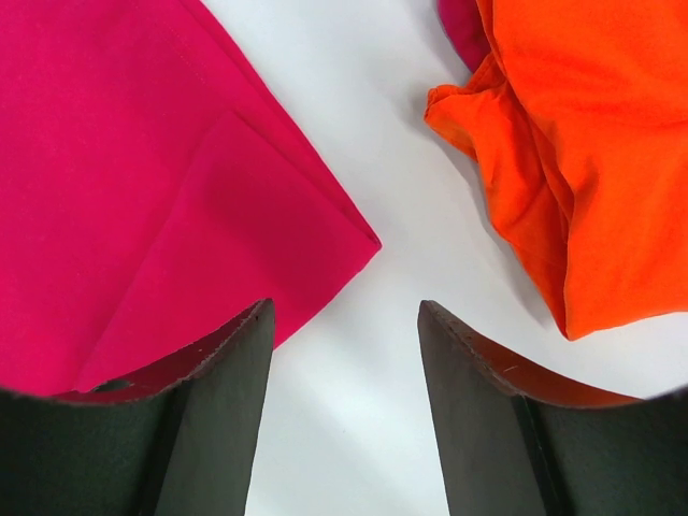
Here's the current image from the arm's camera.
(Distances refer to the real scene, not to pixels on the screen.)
distance the spot at pixel (128, 158) and the spot at pixel (181, 359) -> About 20.8 cm, straight-line.
Is the gap between the camera and the spot at pixel (128, 158) smaller than 40 cm? True or false? -> True.
Estimate how far the spot at pixel (618, 128) lies from the spot at pixel (355, 227) in the physical scene. -> Estimated: 13.5 cm.
camera to the spot at pixel (496, 302) distance pls -> Maybe 26.1 cm.
I want the one farther from the camera, the spot at pixel (181, 359) or the spot at pixel (61, 51). -> The spot at pixel (61, 51) is deeper.
